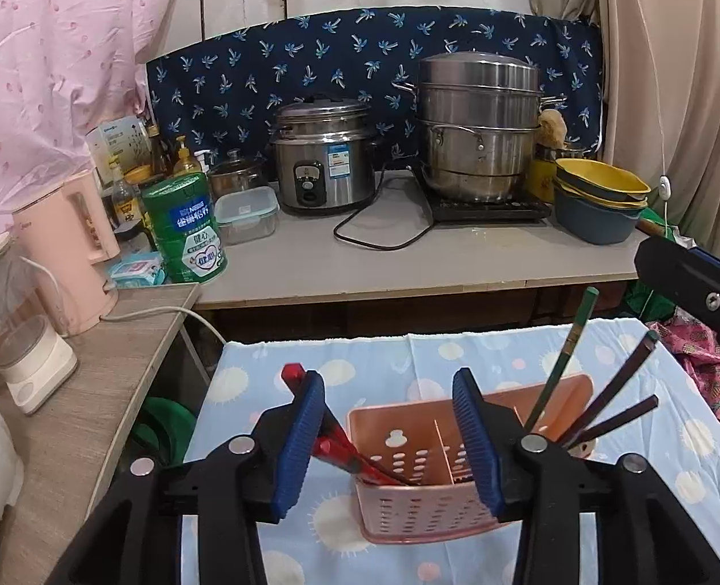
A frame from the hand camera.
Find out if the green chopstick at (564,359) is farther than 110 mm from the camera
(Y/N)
Y.
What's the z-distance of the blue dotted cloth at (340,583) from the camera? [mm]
Around 226 mm.
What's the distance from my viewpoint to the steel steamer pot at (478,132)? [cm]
Around 61.0 cm.
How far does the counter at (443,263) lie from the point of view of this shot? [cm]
Around 61.2 cm.
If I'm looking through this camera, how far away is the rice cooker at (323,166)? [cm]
Around 73.6 cm.
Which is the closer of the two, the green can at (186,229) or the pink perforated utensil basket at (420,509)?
The pink perforated utensil basket.
